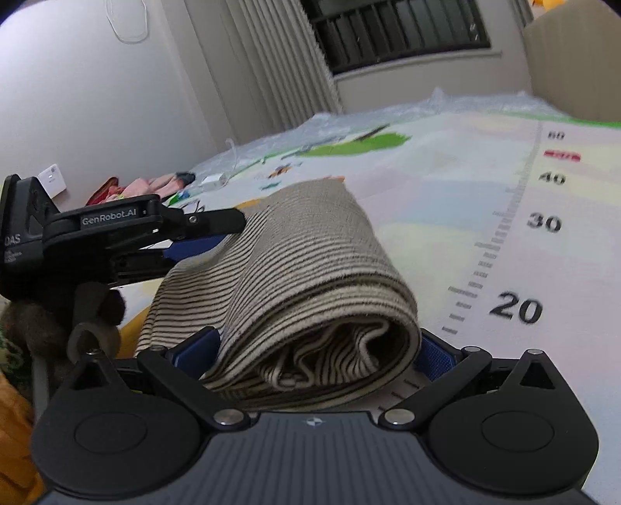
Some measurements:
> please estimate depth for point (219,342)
0.11 m
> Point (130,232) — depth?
0.13 m
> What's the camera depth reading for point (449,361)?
0.09 m
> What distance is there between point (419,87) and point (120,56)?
1.99 m
